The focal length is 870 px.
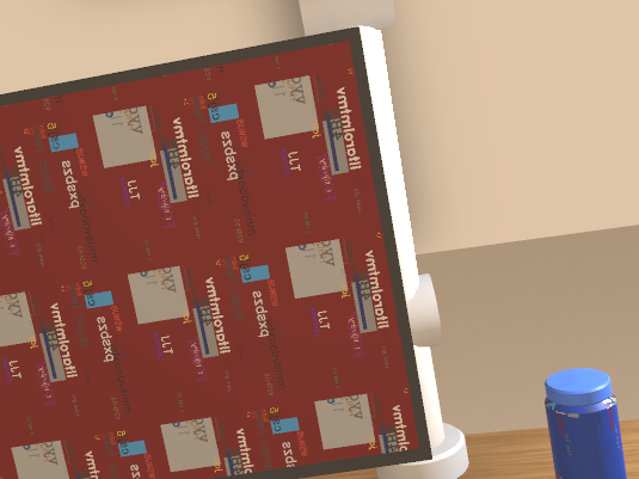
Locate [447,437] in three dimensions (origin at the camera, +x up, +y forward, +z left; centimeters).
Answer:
(-21.2, 94.4, -13.7)

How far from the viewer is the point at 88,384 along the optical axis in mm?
710

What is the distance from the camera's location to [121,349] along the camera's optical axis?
70.3cm

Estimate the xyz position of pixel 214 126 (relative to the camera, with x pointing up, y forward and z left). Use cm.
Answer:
(8.7, 66.4, 8.1)

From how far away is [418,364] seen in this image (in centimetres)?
90.8

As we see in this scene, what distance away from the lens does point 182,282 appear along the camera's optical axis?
69.0 centimetres

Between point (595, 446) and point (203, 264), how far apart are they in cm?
39.8

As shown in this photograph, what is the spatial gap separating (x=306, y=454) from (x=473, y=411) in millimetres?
2265

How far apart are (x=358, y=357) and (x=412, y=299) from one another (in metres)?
0.207

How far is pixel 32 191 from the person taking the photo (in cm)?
67.9

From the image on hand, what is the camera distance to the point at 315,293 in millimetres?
688

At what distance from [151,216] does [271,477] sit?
0.774 ft

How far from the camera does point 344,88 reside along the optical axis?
65.5 cm

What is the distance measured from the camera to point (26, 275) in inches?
27.28
